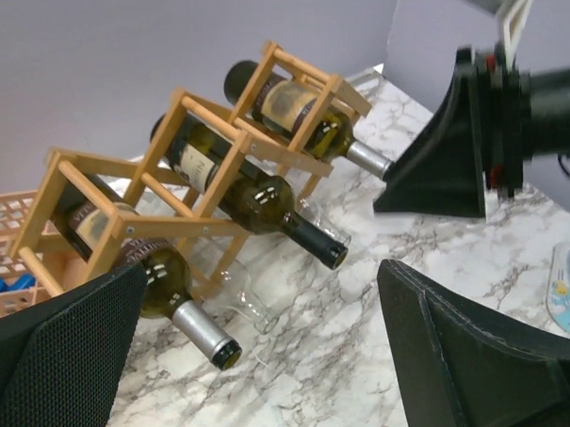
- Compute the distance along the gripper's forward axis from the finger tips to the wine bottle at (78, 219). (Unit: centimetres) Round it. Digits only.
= 19
